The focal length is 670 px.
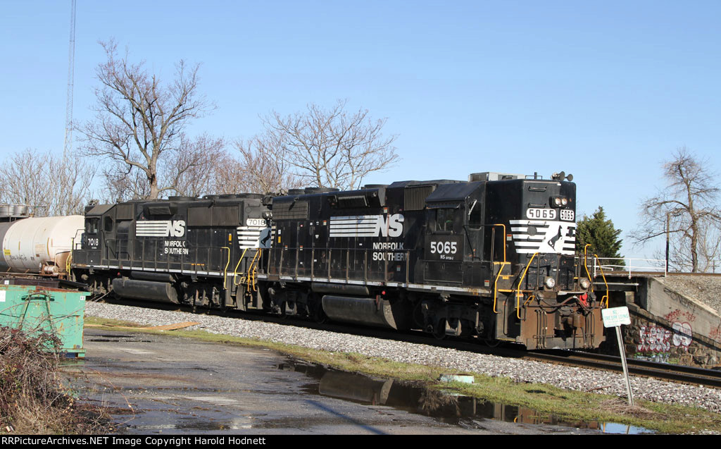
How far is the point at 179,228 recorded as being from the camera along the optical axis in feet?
86.4

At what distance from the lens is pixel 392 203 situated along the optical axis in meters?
19.0

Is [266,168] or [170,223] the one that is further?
[266,168]

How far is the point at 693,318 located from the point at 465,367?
42.2 ft

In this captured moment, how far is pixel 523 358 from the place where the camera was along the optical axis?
1530 centimetres

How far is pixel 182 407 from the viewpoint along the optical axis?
8703mm

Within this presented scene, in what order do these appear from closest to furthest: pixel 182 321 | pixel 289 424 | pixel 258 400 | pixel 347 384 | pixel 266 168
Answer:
1. pixel 289 424
2. pixel 258 400
3. pixel 347 384
4. pixel 182 321
5. pixel 266 168

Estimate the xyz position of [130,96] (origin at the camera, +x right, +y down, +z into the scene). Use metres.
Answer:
(-15.00, -8.31, 44.00)

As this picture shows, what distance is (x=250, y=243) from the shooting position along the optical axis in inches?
939

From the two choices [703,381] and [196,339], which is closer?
[703,381]

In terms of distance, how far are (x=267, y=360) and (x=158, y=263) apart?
47.5ft

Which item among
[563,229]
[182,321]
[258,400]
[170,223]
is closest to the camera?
[258,400]

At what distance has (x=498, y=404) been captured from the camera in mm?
10266

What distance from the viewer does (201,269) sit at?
82.2 ft

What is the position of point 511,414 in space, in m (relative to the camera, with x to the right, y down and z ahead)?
(2.15, 2.71, 9.60)

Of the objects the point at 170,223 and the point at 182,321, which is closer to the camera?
the point at 182,321

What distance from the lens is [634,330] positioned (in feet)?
75.5

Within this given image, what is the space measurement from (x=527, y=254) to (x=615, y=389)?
4.58m

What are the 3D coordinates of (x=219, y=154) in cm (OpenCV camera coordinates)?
(-1247, -616, 5959)

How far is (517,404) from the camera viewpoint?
1032 cm

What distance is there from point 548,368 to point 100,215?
72.4ft

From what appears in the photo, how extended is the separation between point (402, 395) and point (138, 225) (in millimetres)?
20085

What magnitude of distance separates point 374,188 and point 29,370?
13.3 metres
